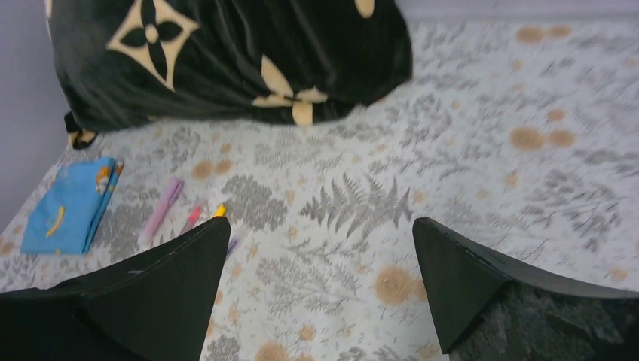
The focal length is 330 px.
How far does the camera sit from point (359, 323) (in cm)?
38.0

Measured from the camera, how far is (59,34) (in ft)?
1.705

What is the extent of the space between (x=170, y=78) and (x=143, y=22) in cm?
8.2

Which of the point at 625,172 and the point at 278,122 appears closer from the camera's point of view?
the point at 625,172

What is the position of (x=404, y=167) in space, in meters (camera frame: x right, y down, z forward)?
(0.115, -0.024, 0.461)

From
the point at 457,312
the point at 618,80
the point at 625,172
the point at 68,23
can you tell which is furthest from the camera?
the point at 68,23

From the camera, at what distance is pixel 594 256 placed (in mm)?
350

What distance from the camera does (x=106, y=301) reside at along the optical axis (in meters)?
0.067

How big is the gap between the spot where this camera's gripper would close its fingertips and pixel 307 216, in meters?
0.316

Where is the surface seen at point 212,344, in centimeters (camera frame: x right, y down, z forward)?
(-14.1, 20.5, 41.4)

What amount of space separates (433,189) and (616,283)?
20.9 centimetres

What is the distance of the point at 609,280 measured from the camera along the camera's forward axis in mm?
336

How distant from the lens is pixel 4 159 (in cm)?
64.6

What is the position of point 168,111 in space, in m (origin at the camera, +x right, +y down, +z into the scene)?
(-0.276, -0.130, 0.580)

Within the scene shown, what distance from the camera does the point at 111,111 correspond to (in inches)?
23.30

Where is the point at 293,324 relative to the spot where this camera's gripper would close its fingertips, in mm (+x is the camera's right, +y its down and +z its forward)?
(-35, 154, 250)

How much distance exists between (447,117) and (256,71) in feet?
0.933

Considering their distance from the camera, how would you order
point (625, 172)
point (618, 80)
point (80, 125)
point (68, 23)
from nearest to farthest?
point (625, 172), point (618, 80), point (68, 23), point (80, 125)

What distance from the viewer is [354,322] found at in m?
0.382

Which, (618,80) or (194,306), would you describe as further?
(618,80)

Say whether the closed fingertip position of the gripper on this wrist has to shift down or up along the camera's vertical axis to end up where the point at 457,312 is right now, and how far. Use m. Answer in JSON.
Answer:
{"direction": "down", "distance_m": 0.022}

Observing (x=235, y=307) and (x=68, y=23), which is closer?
(x=235, y=307)

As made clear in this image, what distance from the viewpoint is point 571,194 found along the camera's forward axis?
1.266 ft

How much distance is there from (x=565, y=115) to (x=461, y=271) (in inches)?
17.91

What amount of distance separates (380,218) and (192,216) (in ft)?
0.951

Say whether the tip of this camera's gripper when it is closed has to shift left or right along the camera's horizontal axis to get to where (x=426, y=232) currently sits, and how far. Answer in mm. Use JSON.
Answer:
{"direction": "right", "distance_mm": 43}

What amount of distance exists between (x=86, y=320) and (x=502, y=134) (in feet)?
1.614
